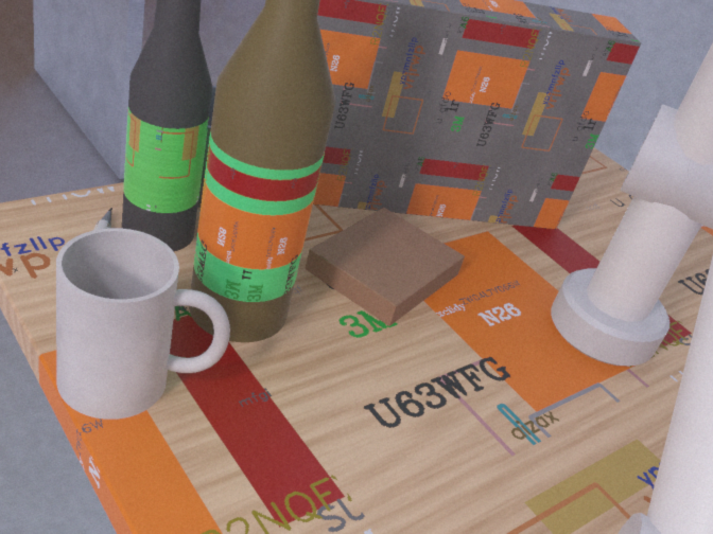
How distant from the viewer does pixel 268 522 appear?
1.565 feet

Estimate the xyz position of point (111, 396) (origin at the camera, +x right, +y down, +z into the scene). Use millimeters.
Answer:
(-152, 81, 497)

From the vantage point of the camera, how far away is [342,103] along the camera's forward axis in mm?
695

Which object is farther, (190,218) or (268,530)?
(190,218)

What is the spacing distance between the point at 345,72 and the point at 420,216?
17.1cm

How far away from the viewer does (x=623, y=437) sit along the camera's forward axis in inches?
23.74

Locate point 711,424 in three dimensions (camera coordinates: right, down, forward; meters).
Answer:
(0.169, 0.075, 0.389)

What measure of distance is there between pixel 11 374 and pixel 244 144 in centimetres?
96.5

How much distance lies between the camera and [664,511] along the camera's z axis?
1.296ft

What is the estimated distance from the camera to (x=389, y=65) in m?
0.679

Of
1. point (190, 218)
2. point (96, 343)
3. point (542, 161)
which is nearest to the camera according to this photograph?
point (96, 343)

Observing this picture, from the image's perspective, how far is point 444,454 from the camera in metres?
0.550

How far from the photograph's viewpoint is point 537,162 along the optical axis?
30.09 inches

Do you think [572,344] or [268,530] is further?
[572,344]

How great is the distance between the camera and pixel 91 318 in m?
0.458

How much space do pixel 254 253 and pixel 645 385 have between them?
1.114ft

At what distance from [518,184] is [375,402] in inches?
11.94
